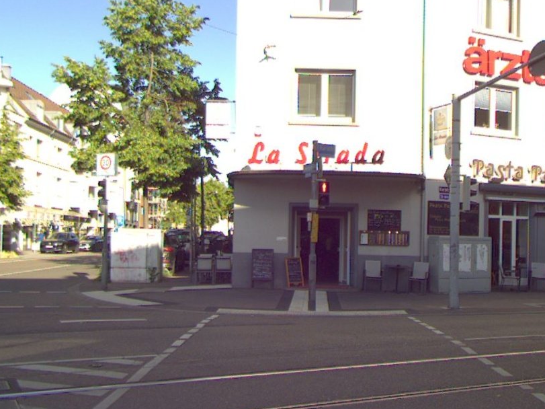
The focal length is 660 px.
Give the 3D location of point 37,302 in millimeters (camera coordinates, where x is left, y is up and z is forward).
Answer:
(4995, -2017, 14260)

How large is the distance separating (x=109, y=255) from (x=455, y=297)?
1077 centimetres

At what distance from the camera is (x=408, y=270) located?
63.5 feet

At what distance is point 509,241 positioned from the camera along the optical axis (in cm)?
2136

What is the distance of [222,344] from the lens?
8809mm

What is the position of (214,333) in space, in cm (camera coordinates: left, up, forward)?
(87, -187, 996)

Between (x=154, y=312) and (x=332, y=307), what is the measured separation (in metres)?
4.00

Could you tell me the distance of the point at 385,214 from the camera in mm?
19474

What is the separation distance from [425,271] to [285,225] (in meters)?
4.40

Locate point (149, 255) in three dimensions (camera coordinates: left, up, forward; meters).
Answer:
(3.90, -1.59, 21.23)

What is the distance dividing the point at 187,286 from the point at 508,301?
8680 mm

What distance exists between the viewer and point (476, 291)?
19.0m

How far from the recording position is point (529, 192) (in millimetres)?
21515

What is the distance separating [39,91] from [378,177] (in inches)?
2357

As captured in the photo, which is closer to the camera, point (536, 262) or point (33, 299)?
point (33, 299)

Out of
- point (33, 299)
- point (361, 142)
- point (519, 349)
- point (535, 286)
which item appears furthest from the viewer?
point (535, 286)

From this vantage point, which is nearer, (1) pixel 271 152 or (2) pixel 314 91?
(1) pixel 271 152

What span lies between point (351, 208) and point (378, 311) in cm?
558

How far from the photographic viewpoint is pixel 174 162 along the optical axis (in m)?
22.8

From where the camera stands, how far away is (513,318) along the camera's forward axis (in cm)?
1292

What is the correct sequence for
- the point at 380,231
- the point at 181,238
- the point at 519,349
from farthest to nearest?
the point at 181,238
the point at 380,231
the point at 519,349

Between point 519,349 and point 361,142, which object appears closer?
point 519,349

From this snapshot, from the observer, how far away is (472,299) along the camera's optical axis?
17.2 m
